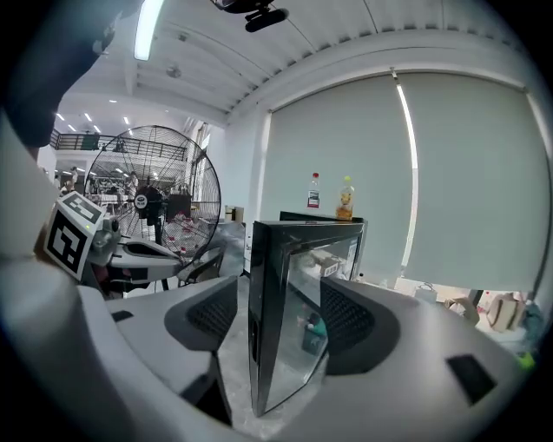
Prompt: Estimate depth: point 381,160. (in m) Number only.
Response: 0.87

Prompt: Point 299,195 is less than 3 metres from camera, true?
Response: Yes

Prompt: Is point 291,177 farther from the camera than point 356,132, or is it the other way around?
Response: point 291,177

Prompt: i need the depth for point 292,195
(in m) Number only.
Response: 1.53

